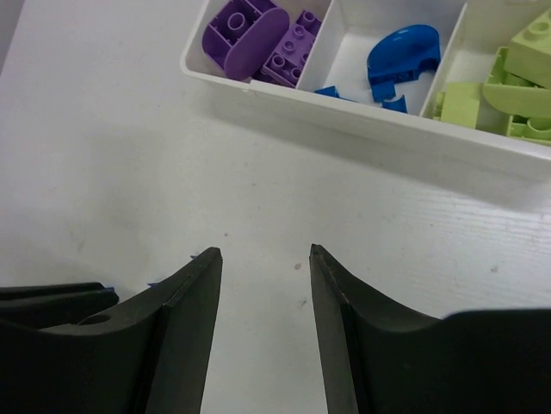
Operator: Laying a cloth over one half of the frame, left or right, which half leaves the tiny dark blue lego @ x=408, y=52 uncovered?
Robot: left
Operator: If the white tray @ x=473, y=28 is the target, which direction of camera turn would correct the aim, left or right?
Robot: right
